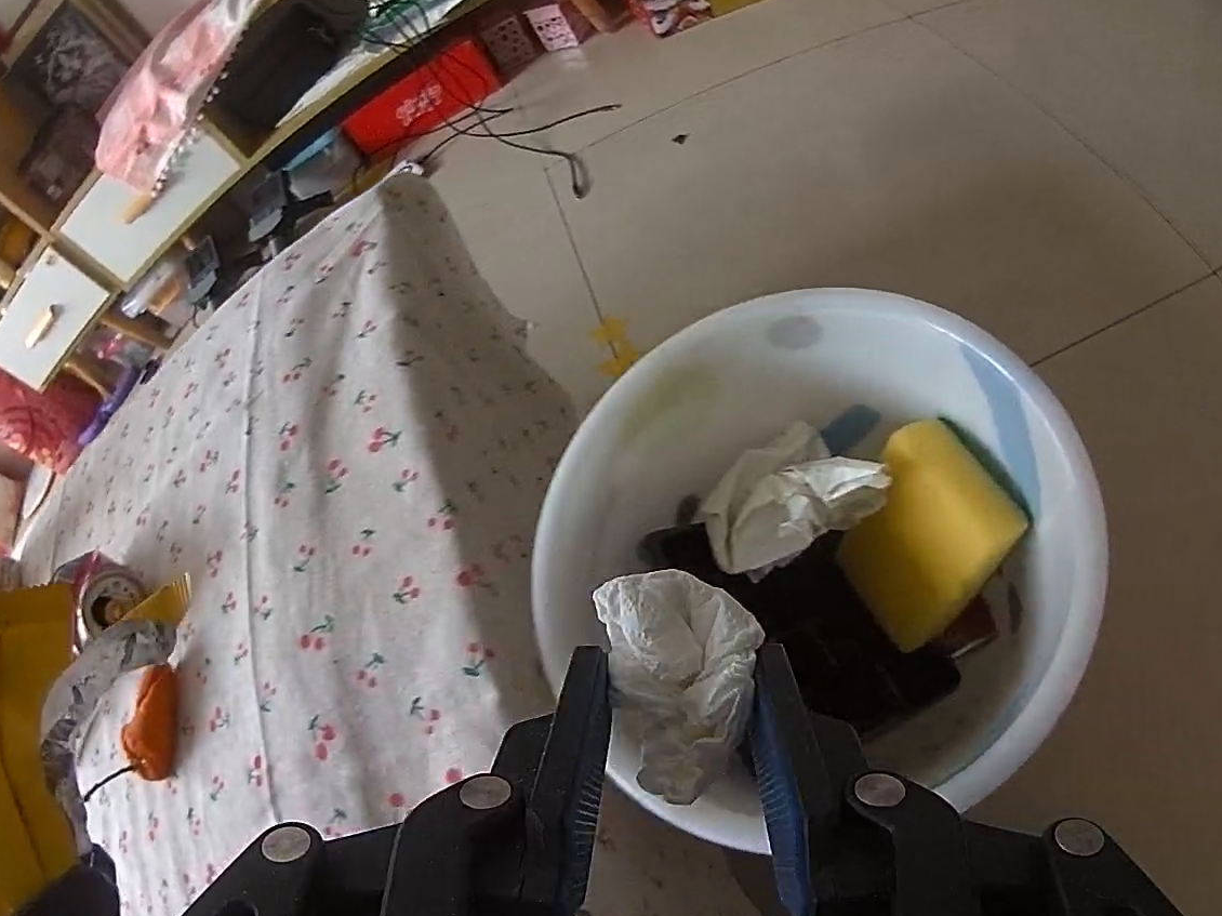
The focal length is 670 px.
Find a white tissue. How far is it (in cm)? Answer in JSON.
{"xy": [681, 661], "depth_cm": 11.5}
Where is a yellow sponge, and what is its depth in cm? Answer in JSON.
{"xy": [945, 529], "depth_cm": 23.7}
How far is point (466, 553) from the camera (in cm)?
23.5
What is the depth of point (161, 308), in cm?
104.6
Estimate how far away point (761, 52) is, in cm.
81.0
